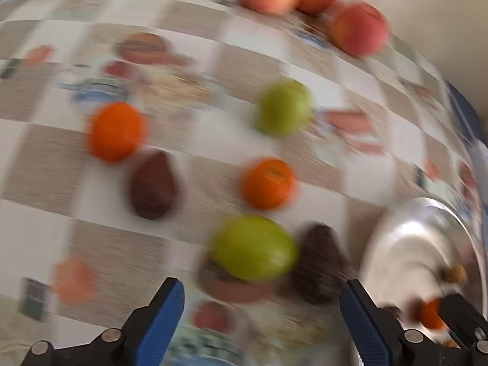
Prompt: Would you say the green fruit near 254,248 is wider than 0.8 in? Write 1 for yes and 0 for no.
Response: 1

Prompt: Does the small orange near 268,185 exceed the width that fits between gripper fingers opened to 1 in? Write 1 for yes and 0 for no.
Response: 1

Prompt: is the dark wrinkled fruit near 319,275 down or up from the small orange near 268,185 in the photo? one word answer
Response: down

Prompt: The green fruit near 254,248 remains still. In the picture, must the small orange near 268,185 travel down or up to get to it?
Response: down

